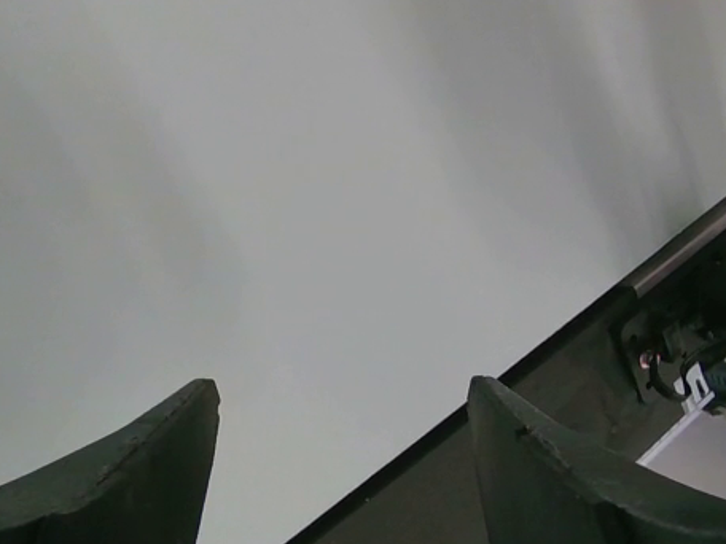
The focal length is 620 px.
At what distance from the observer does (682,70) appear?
1.446 feet

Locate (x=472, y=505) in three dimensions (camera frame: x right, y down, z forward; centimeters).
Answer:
(6.9, 14.8, 38.6)

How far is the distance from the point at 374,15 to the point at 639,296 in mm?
262

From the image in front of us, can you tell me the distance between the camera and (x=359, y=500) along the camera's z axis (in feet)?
1.152

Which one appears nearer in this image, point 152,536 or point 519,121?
point 152,536

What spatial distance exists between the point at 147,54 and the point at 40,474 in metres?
0.240

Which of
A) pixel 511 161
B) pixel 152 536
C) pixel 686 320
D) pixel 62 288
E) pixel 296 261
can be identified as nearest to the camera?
pixel 152 536

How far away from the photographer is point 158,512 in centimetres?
10.0

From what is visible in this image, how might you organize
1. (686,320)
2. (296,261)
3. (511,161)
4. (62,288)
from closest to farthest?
(62,288)
(296,261)
(511,161)
(686,320)

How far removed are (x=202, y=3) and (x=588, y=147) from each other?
251 mm

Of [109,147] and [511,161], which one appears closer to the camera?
[109,147]

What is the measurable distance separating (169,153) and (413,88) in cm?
13.7

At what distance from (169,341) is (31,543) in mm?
243

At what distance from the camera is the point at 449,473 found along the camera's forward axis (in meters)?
0.376

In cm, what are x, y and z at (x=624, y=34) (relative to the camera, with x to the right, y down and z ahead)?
(16.8, -15.3, 41.4)

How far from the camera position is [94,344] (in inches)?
11.04

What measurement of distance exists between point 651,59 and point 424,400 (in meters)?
0.274

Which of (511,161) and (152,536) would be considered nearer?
(152,536)

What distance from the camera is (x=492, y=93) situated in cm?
37.0

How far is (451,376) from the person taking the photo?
0.374 meters

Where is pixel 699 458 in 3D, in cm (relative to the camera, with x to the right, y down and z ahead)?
(27.1, 15.1, 49.4)

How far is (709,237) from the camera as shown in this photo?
46.2 centimetres

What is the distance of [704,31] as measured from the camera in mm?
448
